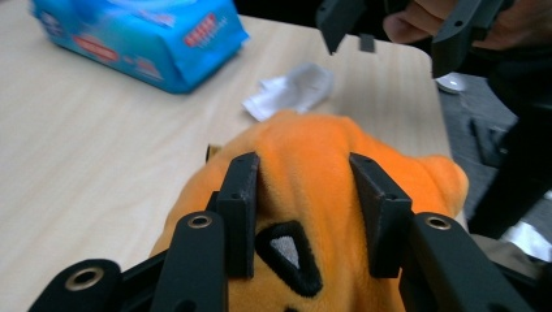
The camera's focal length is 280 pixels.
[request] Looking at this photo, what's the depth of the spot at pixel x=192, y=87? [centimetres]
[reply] 29.0 cm
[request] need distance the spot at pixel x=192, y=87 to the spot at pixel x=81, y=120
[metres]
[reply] 0.104 m
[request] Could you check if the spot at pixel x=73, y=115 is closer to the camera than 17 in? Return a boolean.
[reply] True
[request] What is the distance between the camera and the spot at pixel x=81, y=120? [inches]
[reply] 9.9 in
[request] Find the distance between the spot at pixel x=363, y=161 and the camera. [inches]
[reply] 3.8 in
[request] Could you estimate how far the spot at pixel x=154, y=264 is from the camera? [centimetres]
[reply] 6.6 cm
